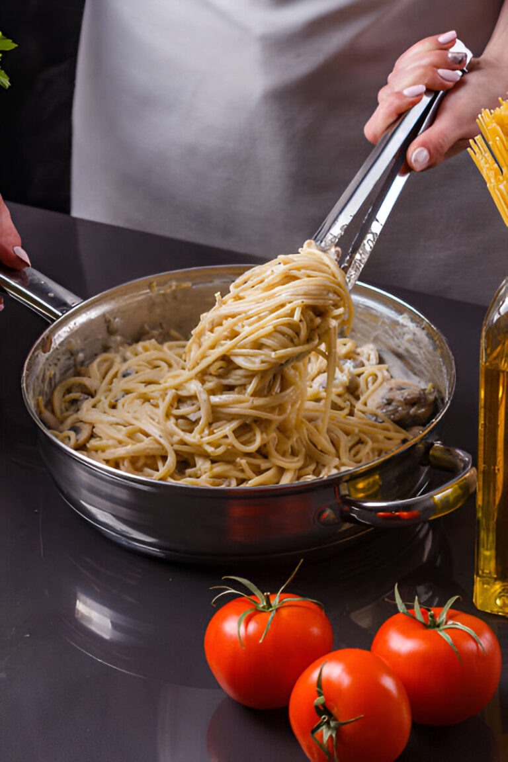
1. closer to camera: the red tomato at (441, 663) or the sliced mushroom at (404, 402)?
It's the red tomato.
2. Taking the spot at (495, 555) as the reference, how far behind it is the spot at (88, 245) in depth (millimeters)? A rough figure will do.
Roughly 421 millimeters farther from the camera.
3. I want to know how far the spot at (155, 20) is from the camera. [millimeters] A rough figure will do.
Estimated at 1125 millimeters.
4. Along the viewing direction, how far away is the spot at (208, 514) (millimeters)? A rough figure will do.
Close to 707 millimeters.
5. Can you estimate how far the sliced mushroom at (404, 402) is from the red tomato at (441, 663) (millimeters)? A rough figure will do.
Around 256 millimeters, point to point.
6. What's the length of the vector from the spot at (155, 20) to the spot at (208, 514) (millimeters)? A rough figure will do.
576 millimeters
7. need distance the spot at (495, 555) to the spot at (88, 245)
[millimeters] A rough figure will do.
Around 550 millimeters.
